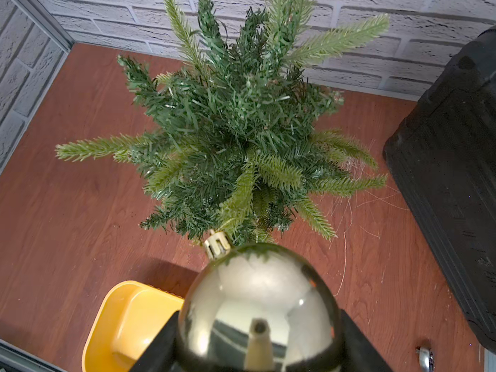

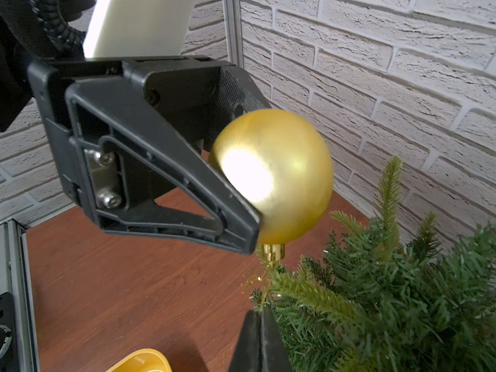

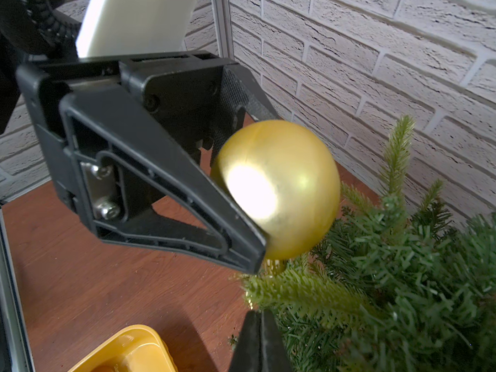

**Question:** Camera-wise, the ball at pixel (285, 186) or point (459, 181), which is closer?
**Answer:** That would be the ball at pixel (285, 186).

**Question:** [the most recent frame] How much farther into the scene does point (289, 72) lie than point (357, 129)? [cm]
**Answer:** The gap is 9.9 cm.

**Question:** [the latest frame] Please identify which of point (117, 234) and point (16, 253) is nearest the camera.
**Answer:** Point (117, 234) is nearer the lens.

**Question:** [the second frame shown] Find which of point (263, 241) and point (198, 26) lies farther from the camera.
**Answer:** Point (198, 26) is the more distant one.

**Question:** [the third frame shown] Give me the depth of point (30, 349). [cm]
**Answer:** 43.3 cm.

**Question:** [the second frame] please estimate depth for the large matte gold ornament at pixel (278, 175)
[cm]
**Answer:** Close to 9.3 cm.

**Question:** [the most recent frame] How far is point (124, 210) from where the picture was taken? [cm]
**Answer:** 11.5 cm or so.

